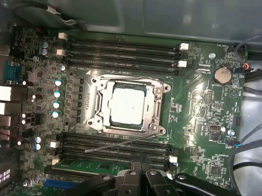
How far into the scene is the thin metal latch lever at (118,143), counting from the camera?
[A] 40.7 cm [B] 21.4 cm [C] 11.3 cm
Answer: B
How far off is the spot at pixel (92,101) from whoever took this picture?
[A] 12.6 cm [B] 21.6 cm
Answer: B
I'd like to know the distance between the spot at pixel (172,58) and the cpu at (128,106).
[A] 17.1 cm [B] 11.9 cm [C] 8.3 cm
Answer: C
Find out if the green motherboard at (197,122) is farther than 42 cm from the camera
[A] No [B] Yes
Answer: A
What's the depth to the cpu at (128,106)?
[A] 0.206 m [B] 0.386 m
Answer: A
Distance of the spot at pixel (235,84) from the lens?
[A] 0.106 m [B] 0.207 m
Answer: B
